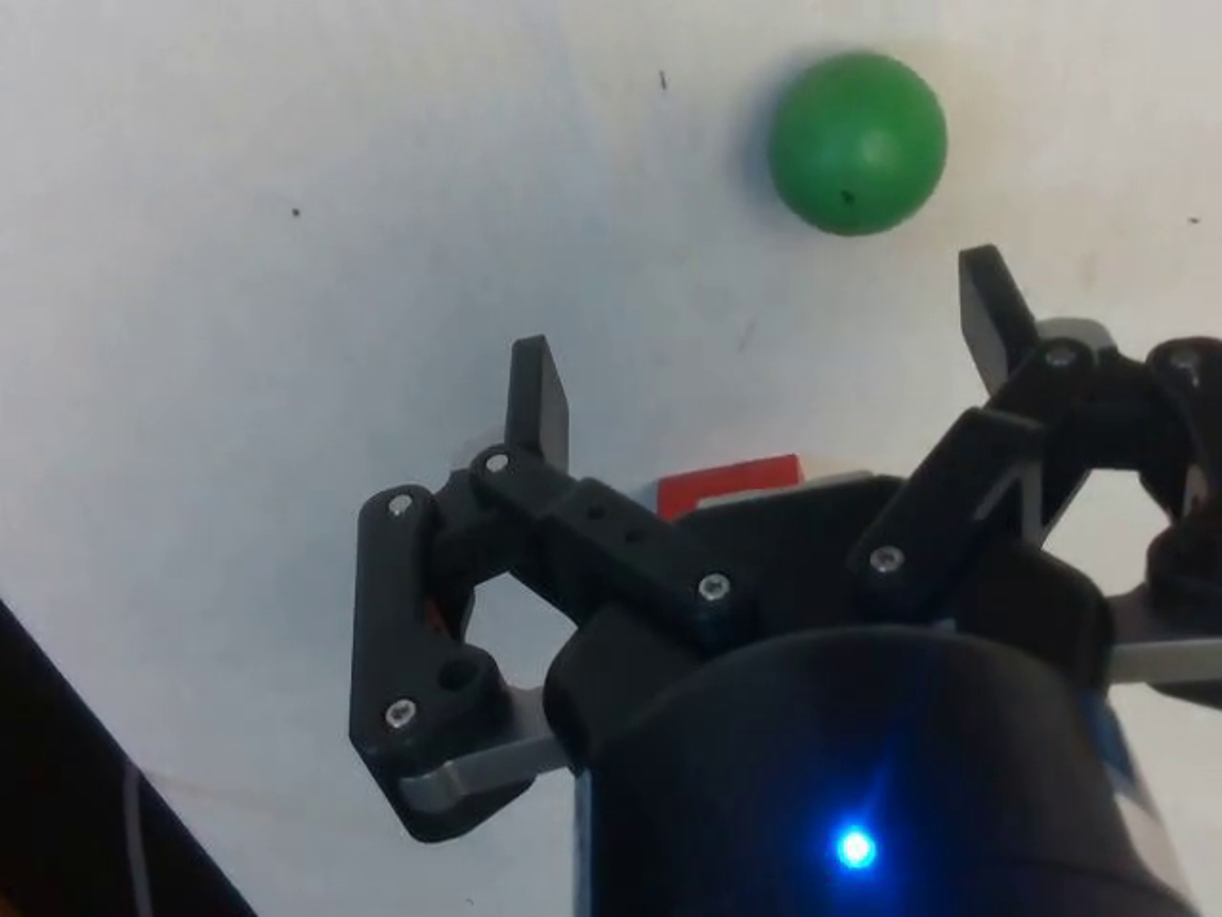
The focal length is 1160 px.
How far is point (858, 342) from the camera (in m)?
0.359
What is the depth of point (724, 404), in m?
0.378
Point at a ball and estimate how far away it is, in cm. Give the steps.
Location: (858, 142)
Edge pixels: (857, 52), (857, 235)
Size in pixels = 235 - 52 = 183 px
Physical size ≈ 4.3 cm
Depth = focal length × physical size / size in pixels = 1160 × 4.3 / 183 = 27.3 cm
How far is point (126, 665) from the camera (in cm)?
49.3
